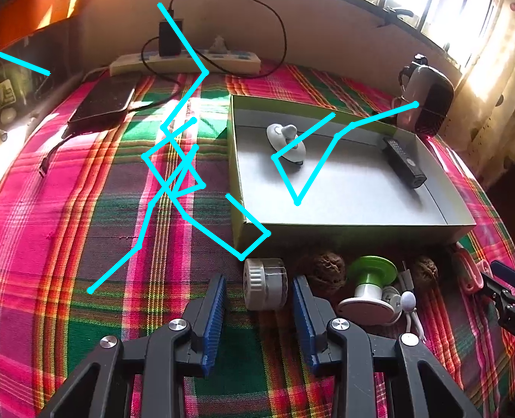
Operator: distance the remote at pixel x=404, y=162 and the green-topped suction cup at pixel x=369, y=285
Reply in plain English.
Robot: It comes to 16.8 cm.
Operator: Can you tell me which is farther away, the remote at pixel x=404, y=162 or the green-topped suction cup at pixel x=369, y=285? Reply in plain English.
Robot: the remote
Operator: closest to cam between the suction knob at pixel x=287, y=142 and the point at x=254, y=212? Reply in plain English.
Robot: The point at x=254, y=212, it seems.
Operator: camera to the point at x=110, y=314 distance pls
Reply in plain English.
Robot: Estimated at 10.1 cm.
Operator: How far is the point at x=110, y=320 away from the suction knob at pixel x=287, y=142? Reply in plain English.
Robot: Roughly 17.8 cm.
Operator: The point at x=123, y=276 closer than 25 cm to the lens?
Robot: yes
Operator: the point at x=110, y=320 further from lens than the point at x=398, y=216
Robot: no
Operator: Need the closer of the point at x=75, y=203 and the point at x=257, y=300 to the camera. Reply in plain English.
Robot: The closer one is the point at x=257, y=300.
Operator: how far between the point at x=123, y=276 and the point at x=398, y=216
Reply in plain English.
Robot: approx 22.5 cm
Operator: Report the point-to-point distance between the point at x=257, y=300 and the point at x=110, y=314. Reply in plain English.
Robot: It's about 8.3 cm.
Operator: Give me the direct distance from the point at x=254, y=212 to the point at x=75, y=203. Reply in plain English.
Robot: 13.8 cm or so.
